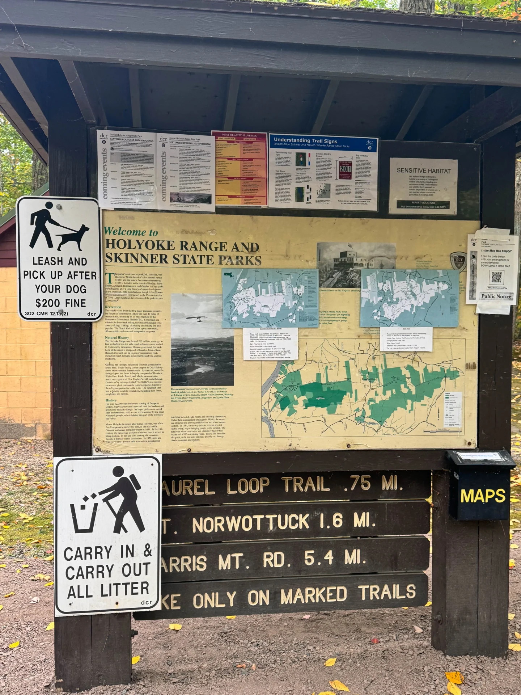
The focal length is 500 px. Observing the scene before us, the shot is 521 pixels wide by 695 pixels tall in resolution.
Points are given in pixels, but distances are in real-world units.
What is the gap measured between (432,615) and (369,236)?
84.7 inches

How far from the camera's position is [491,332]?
2.69 meters

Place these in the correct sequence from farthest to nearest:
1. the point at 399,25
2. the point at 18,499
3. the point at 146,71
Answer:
1. the point at 18,499
2. the point at 146,71
3. the point at 399,25

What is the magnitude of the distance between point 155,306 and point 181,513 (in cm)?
112

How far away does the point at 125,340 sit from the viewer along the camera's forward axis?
2.48m

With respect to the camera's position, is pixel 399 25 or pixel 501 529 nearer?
pixel 399 25

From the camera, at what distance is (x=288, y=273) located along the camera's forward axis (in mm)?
2570

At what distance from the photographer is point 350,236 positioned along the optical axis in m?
2.60

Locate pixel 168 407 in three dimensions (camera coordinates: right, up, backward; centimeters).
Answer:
(-46, -30, -251)

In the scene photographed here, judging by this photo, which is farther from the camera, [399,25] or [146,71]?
[146,71]

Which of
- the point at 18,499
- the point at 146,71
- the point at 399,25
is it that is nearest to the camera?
the point at 399,25

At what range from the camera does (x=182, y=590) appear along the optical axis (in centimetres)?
268

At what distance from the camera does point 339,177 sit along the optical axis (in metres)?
2.58

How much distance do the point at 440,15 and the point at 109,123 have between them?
161 cm

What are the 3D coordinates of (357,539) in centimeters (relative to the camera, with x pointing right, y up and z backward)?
(54, -106, -278)

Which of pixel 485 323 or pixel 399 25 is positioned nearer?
pixel 399 25

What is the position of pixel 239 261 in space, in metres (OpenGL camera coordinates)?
(-0.11, 0.43, -2.54)

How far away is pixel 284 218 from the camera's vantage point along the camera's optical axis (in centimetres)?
255

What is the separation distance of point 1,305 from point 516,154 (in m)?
7.15

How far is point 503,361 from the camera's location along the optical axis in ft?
8.87

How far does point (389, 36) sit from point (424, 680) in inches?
117

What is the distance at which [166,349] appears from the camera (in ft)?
8.21

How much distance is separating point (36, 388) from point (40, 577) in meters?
4.15
